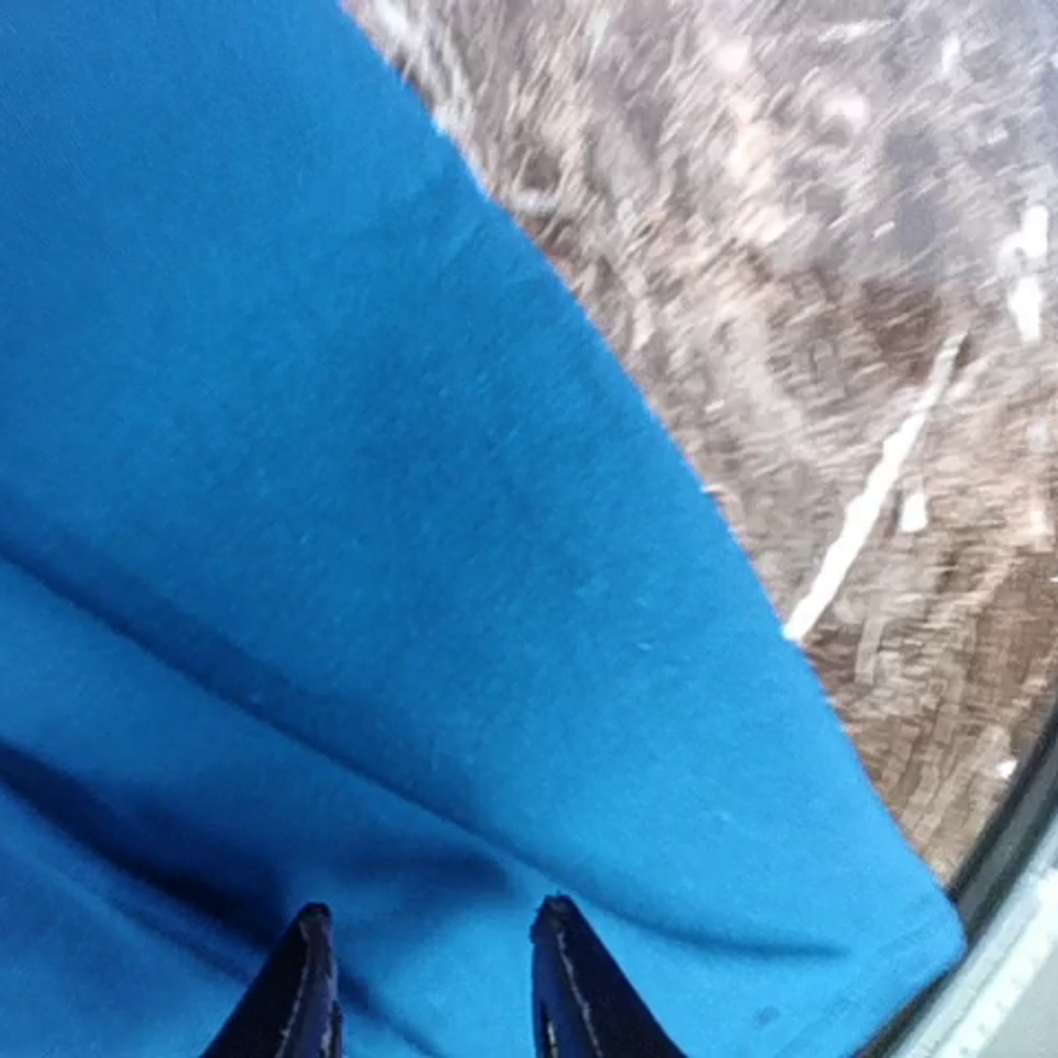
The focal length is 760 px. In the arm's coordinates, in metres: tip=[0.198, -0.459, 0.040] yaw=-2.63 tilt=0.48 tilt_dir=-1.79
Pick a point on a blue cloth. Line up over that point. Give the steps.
Blue cloth: pixel (225, 556)
Going straight down, the gripper lands at: (422, 910)
Gap right in the picture ≈ -0.024 m
Gap up in the picture ≈ 0.051 m
Picture right, in the arm's axes = (cos(yaw), sin(yaw)) = (cos(-2.63), sin(-2.63)) = (-0.872, -0.490)
Picture up, in the arm's axes = (-sin(yaw), cos(yaw)) = (0.490, -0.872)
Move = gap right × picture right + gap up × picture up = -0.024 × (-0.872, -0.490) + 0.051 × (0.490, -0.872) = (0.046, -0.033) m
New position = tip + move = (0.198, -0.459) + (0.046, -0.033) = (0.244, -0.492) m
Length of the move = √(0.046² + (-0.033)²) = 0.057 m
Lined up before moving (within 0.02 m)? 0.057 ≥ 0.02, so no
